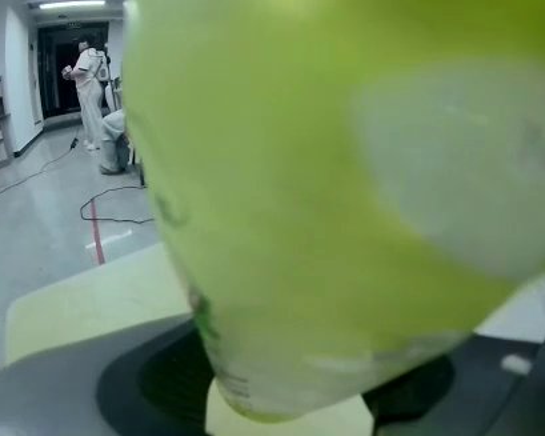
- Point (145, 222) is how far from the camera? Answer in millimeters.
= 1104
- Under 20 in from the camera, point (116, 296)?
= Yep.
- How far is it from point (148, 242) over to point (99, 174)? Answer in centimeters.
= 123.4
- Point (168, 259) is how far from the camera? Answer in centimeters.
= 37.2
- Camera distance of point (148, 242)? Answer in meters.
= 0.981
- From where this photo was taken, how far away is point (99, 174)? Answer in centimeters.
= 153.5
